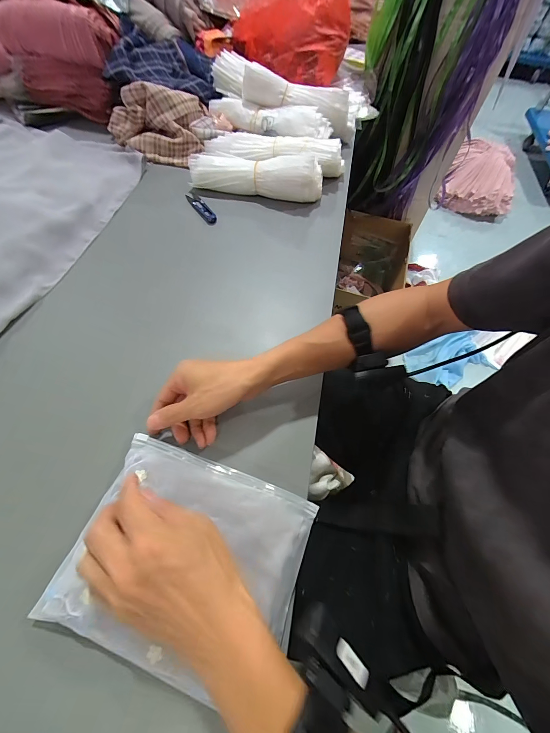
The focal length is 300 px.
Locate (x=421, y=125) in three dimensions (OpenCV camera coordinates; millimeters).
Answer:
(520, -856, 963)

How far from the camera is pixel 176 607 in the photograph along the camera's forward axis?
228 millimetres

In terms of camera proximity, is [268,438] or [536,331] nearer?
[536,331]

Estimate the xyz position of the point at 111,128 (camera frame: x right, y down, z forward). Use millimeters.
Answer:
(-346, -510, 606)

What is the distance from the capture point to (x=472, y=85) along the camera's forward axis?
0.825m

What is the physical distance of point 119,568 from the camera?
0.231 metres

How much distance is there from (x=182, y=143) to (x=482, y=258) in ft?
5.674

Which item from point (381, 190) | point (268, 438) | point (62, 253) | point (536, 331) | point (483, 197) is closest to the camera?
point (536, 331)

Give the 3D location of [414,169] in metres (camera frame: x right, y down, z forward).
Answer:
(0.521, -0.737, 1.030)

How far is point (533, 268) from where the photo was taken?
0.798 ft

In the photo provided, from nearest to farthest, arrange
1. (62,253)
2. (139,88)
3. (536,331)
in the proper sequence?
1. (536,331)
2. (62,253)
3. (139,88)

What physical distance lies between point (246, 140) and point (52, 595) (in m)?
0.748

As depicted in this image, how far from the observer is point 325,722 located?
0.211 metres

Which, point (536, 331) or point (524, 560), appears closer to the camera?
point (524, 560)

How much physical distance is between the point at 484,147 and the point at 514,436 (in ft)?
7.162

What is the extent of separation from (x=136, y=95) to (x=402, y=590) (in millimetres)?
945

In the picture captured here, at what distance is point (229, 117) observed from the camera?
621 millimetres

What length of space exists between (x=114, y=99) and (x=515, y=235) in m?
1.968

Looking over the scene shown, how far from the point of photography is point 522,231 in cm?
157.9

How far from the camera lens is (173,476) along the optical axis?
32.8cm

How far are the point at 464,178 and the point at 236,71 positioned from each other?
1.621 metres

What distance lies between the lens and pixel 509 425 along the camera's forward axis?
287mm

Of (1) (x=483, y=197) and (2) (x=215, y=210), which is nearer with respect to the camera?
(2) (x=215, y=210)
